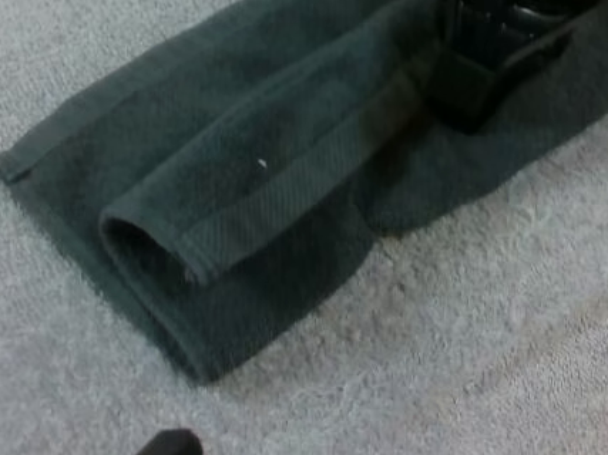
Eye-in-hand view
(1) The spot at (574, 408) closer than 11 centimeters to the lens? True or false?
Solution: false
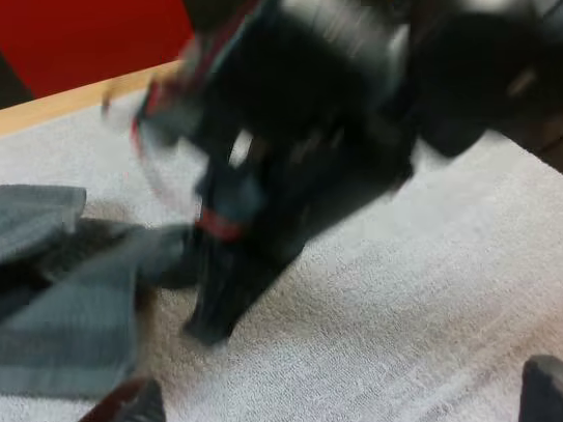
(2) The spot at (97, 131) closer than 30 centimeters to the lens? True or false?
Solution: false
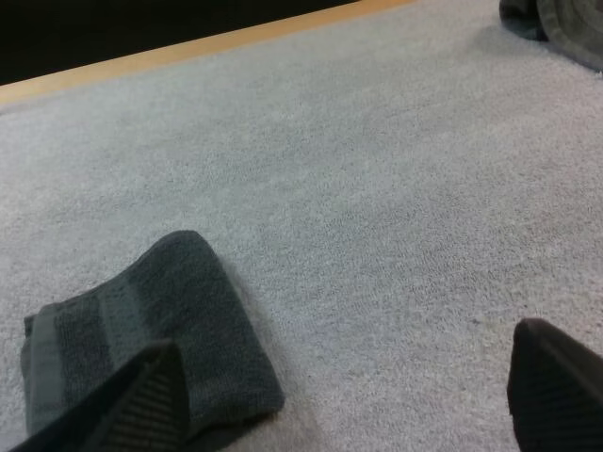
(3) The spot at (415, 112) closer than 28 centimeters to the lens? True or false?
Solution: false
